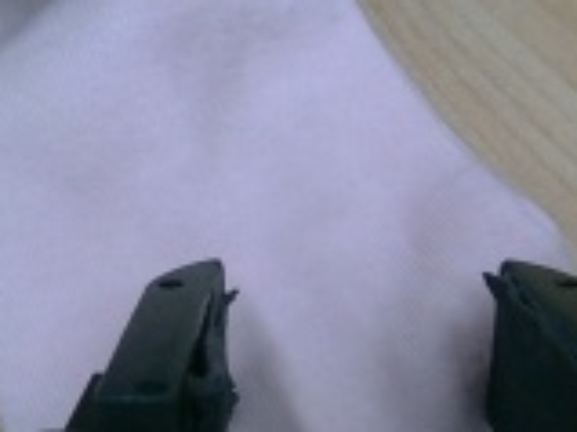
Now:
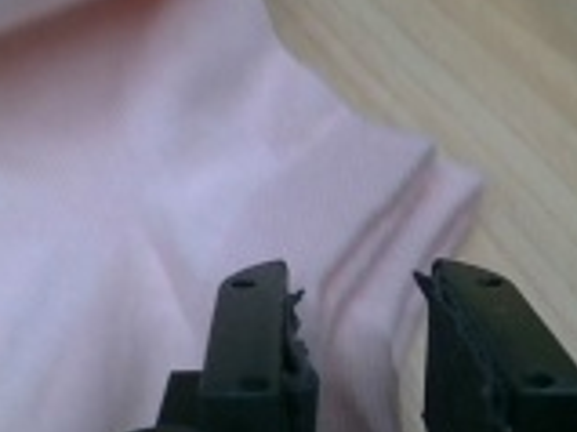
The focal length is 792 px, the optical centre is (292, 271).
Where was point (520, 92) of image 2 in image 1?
out of view
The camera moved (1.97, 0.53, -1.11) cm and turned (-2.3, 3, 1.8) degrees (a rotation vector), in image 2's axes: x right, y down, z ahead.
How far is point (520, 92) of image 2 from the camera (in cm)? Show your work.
Match in image 1: out of view, so can't triangulate
Depth by eye ≈ 15.2 cm
